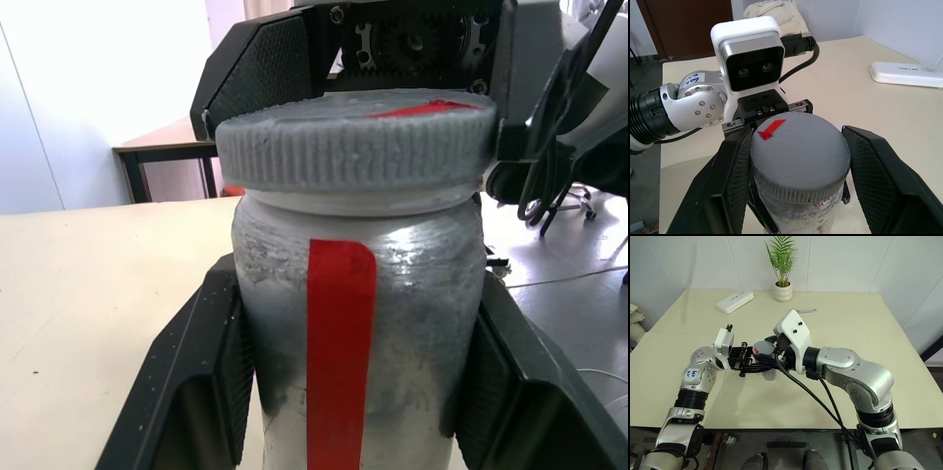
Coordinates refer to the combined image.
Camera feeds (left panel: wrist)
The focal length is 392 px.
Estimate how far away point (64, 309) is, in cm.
40.1
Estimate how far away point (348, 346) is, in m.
0.061
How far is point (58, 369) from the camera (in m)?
0.314
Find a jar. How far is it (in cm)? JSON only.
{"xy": [358, 324], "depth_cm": 6.0}
